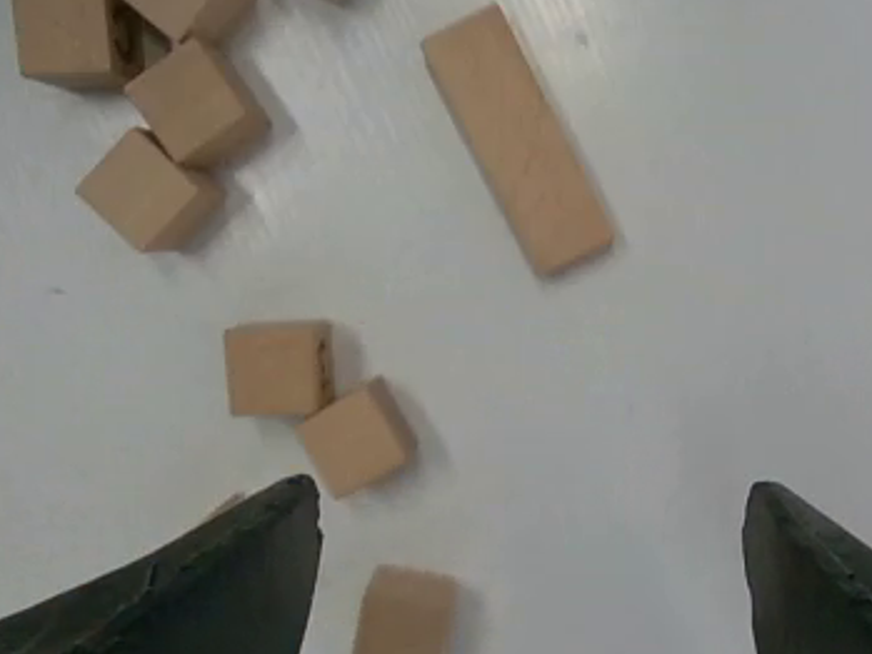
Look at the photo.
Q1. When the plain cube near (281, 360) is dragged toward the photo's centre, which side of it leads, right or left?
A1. right

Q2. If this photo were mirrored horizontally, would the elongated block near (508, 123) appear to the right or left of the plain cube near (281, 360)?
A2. left

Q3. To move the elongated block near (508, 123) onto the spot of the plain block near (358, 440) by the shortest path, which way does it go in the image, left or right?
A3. left

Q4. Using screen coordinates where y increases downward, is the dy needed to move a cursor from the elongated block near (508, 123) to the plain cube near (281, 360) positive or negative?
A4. positive

